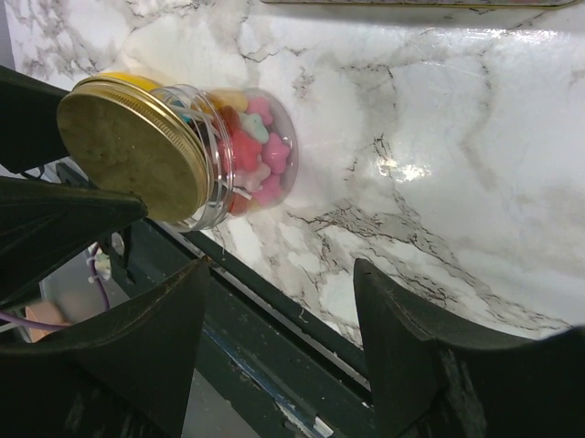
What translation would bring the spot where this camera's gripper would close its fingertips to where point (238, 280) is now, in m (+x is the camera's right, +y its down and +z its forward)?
(-0.042, 0.031, 0.155)

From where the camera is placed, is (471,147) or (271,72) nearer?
(471,147)

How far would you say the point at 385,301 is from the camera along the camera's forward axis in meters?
0.095

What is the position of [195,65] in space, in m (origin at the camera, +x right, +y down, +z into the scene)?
(-0.074, -0.115, 0.264)

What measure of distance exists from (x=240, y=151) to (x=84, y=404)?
0.148 m

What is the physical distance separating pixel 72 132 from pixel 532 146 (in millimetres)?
216

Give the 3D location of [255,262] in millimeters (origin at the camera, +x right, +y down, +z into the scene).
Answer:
(-30, 31, 273)

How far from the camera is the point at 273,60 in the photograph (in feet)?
0.704

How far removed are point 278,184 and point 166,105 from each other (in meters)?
0.079

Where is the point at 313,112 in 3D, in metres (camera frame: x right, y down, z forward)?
(0.010, -0.062, 0.206)

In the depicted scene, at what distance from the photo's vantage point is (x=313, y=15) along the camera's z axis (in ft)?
0.623

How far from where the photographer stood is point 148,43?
0.296 metres

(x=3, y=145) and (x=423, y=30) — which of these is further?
(x=3, y=145)

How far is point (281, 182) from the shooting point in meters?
0.219

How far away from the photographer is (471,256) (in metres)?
0.167

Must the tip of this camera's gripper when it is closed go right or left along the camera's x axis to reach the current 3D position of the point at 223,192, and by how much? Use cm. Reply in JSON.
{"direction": "left", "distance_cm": 3.2}

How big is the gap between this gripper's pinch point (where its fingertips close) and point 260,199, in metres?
0.074

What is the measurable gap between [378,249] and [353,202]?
1.18 inches

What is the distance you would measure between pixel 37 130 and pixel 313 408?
0.852 ft

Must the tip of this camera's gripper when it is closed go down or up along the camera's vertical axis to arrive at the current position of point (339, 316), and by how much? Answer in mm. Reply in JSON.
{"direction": "down", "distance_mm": 42}

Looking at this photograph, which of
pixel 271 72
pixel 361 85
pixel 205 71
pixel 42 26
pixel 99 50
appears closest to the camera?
pixel 361 85

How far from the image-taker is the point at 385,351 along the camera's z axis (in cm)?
9.3

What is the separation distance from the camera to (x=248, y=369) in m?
0.314

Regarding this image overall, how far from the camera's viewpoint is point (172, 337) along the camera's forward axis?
0.329 feet

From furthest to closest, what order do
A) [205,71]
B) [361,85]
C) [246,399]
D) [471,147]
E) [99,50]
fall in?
[99,50] > [246,399] > [205,71] > [361,85] > [471,147]

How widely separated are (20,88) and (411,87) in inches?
7.51

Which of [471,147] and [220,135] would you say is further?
[220,135]
